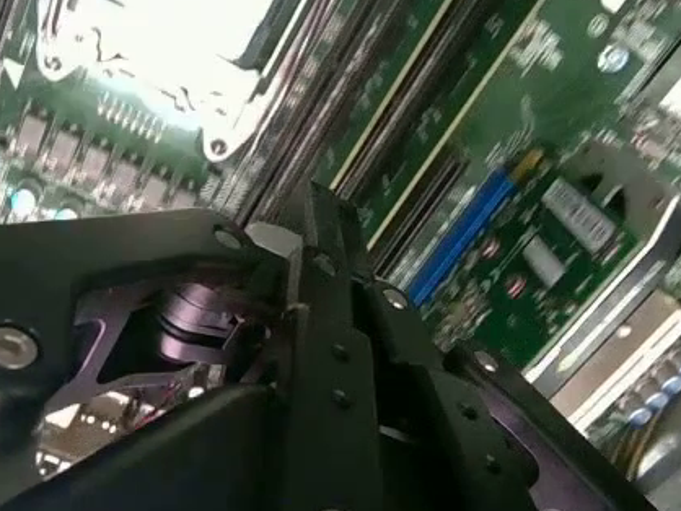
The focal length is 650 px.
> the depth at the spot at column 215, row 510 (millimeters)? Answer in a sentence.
Seen from the camera, the spot at column 215, row 510 lies at a depth of 68 mm.
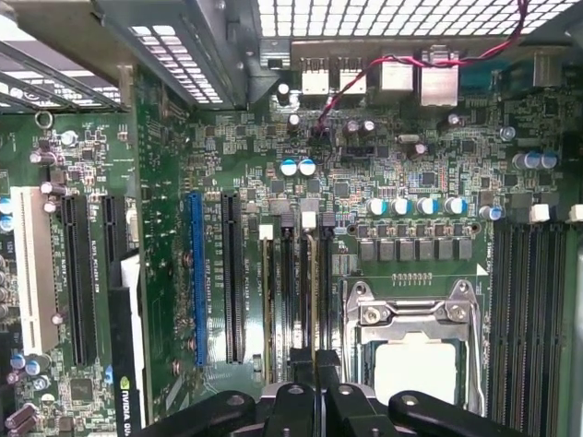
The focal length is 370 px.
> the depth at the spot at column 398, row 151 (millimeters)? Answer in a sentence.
Seen from the camera, the spot at column 398, row 151 lies at a depth of 192 mm.
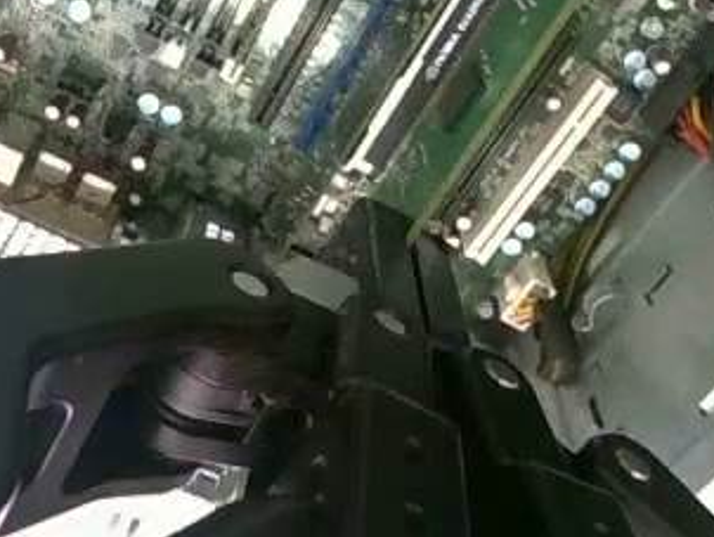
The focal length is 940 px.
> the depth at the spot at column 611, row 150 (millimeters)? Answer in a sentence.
Seen from the camera, the spot at column 611, row 150 lies at a depth of 369 mm.
